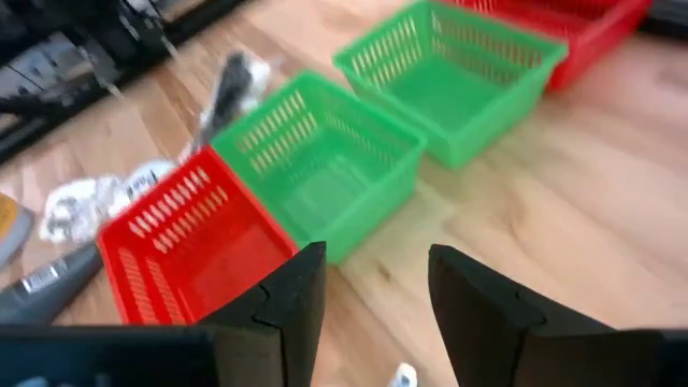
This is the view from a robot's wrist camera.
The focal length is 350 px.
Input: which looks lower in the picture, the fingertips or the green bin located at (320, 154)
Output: The fingertips.
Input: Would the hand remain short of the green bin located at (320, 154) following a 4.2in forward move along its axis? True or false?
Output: True.
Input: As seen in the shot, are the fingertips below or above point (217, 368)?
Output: Above.
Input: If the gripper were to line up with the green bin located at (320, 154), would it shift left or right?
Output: left
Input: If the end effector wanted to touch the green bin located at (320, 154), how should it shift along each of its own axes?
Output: Left 1.3in / down 0.9in / forward 8.9in.
